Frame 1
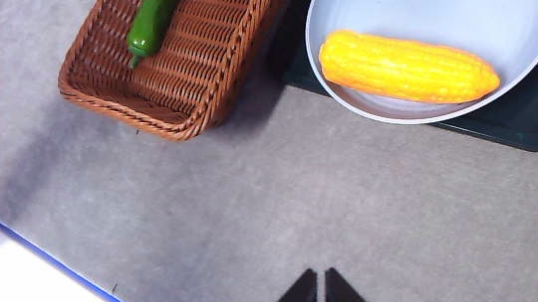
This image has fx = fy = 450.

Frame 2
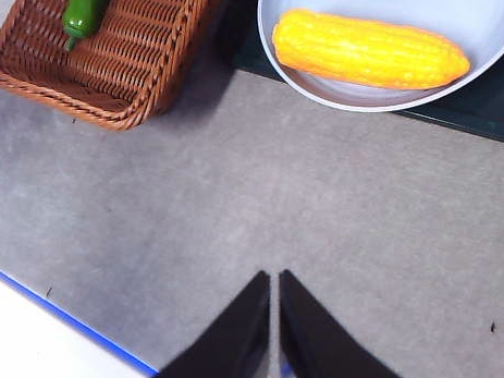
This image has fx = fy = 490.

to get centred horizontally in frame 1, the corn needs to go left.
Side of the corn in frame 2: right.
